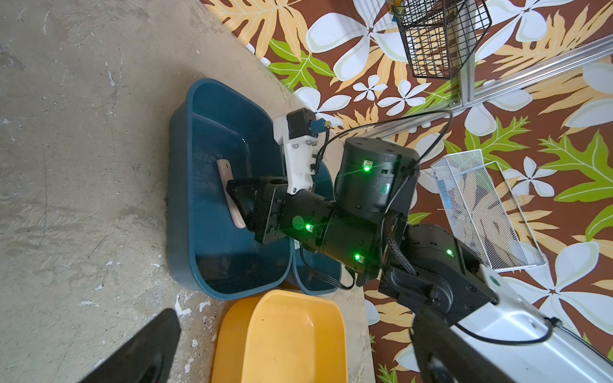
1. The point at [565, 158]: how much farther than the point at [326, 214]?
Around 34.9cm
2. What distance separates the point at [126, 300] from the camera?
Around 22.0cm
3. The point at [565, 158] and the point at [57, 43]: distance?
Around 94.5cm
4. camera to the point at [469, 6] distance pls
Around 45.0cm
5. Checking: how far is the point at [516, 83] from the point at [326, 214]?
Around 76.4cm
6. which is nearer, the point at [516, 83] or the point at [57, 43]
The point at [57, 43]
